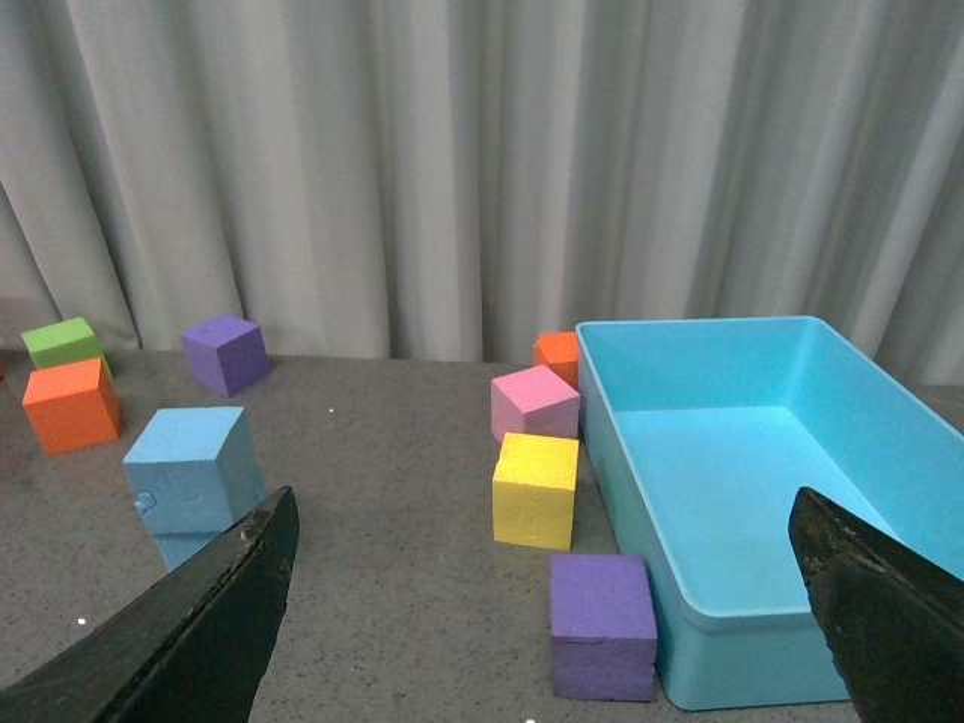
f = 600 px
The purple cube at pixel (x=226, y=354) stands 59 mm high.
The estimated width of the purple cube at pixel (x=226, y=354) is 83 mm.
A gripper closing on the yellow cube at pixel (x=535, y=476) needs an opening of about 59 mm.
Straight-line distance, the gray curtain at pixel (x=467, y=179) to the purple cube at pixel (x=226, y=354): 313 mm.
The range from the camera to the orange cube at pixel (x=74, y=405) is 551 mm.
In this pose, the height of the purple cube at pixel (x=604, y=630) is 61 mm.
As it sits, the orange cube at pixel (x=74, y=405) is 60 mm tall.
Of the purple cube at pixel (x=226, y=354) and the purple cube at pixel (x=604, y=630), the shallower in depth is the purple cube at pixel (x=604, y=630).
